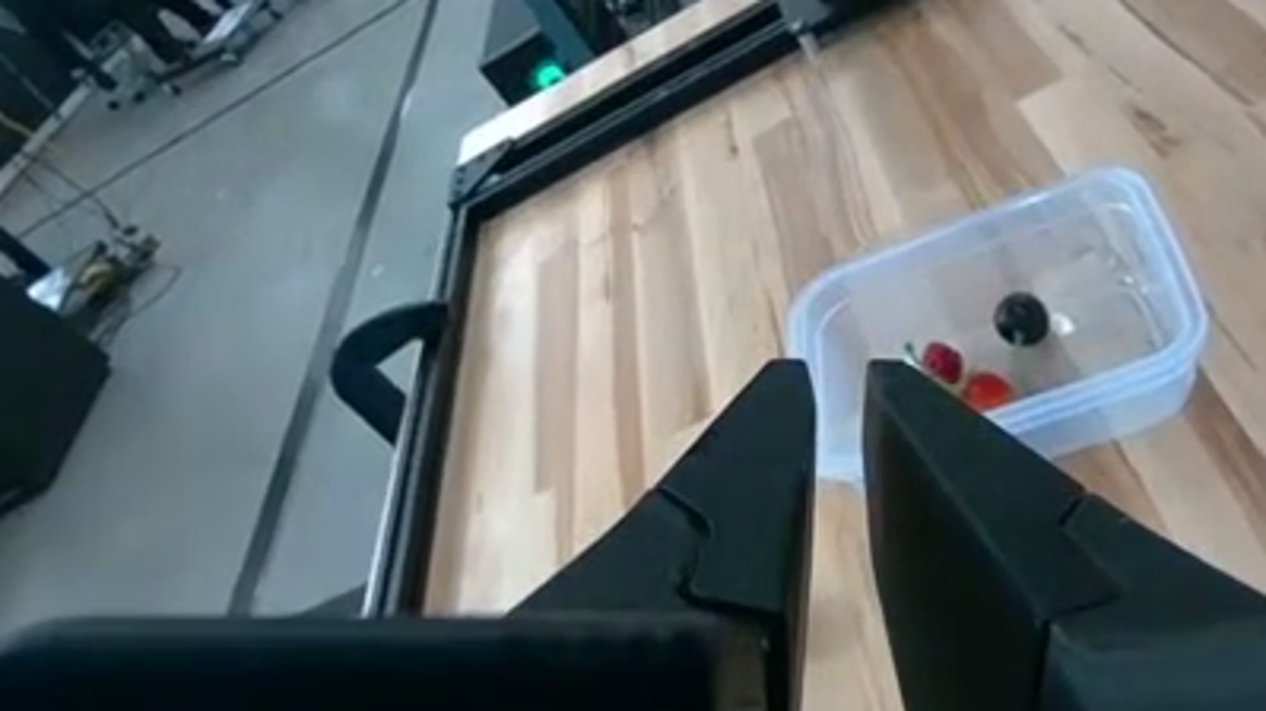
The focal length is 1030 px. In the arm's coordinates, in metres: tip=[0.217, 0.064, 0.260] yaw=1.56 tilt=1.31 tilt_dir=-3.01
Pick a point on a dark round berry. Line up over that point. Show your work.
Dark round berry: pixel (1023, 315)
Going straight down, the gripper lands: below the image
Offset right in the image ≈ -0.016 m
Offset up in the image ≈ 0.278 m
Image right, in the arm's axes = (cos(yaw), sin(yaw)) = (cos(1.56), sin(1.56)) = (0.011, 1.000)
Image up, in the arm's axes = (-sin(yaw), cos(yaw)) = (-1.000, 0.011)
Move = offset right · image right + offset up · image up = -0.016 · (0.011, 1.000) + 0.278 · (-1.000, 0.011) = (-0.278, -0.013) m
Target = tip + move = (0.217, 0.064) + (-0.278, -0.013) = (-0.061, 0.051) m
Length of the move = √((-0.278)² + (-0.013)²) = 0.278 m
Lined up before moving (within 0.02 m)? 0.278 ≥ 0.02, so no
